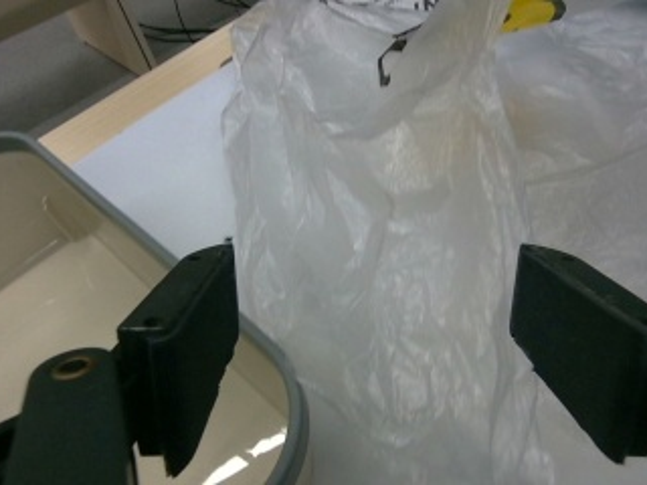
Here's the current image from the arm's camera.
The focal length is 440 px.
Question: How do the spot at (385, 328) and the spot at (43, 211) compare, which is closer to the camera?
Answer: the spot at (385, 328)

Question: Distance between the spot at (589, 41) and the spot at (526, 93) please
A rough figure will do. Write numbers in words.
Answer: ten centimetres

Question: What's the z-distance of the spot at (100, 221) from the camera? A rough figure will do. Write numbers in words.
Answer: twenty-four centimetres

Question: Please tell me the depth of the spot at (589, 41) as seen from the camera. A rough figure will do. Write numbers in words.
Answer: thirty-nine centimetres

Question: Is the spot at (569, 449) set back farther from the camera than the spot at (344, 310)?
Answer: no

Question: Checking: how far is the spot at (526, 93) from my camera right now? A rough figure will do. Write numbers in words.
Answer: thirty-six centimetres

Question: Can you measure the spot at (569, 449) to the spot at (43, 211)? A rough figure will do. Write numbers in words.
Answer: thirty-four centimetres

